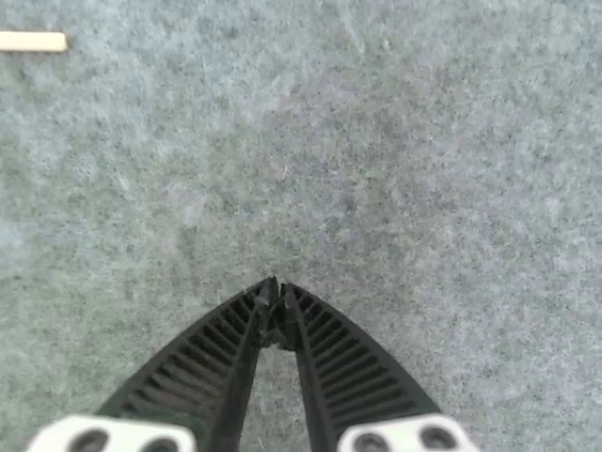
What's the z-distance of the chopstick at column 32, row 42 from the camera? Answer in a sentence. The camera sees the chopstick at column 32, row 42 at a depth of 14.1 cm.
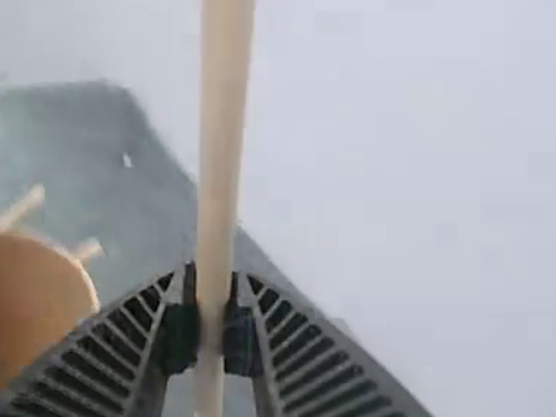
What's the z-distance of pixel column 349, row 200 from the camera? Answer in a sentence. The camera sees pixel column 349, row 200 at a depth of 51.1 cm.
